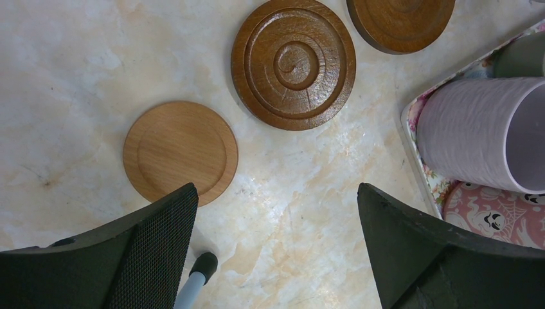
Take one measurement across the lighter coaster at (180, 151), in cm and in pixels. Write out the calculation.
Real size ~ 8.9 cm
Edge pixels: (123, 148), (237, 157)
Apparent size = sqrt((237 - 123)**2 + (157 - 148)**2) = 114 px
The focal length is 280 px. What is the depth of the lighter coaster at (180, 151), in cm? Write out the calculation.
Depth = focal length * real size / apparent size = 280 * 8.9 / 114 = 21.9 cm
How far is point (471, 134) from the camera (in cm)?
22.7
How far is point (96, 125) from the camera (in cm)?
21.3
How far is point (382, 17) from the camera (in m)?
0.247
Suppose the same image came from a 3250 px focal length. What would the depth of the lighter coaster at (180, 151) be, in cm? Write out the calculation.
Depth = focal length * real size / apparent size = 3250 * 8.9 / 114 = 253.7 cm
